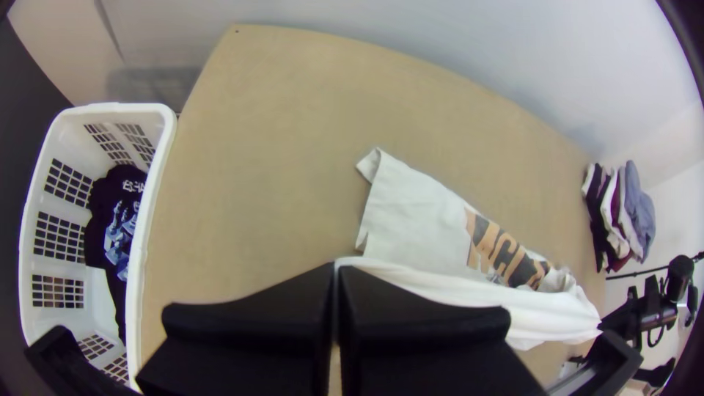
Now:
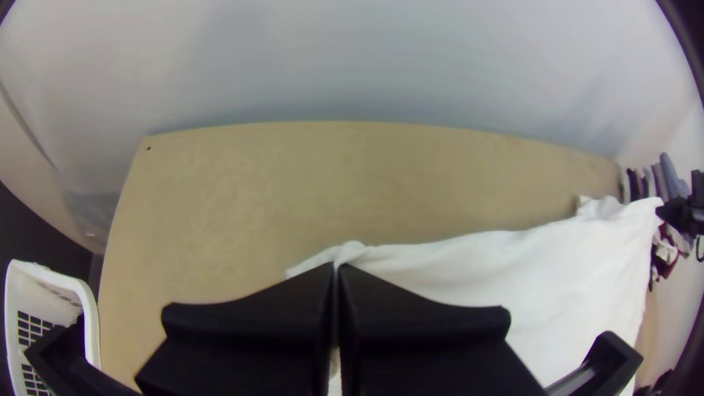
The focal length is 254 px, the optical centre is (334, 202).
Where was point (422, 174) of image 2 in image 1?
[427, 70]
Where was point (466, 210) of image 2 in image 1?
[452, 97]
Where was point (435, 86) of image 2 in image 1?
[448, 24]
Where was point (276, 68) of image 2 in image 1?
out of view
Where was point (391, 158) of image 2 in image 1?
[409, 56]
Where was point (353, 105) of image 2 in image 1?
[390, 22]
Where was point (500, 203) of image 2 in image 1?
[478, 104]
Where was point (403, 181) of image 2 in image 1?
[415, 70]
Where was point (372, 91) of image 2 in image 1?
[404, 16]
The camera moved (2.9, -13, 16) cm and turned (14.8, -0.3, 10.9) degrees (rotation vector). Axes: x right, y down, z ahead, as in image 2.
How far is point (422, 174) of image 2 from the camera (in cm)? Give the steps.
In image 1: (427, 70)
Lens distortion: too large to triangulate
Depth by eye ~ 29.5 cm
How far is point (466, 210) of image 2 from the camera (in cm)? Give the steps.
In image 1: (452, 97)
Lens distortion: too large to triangulate
Depth by eye ~ 27.3 cm
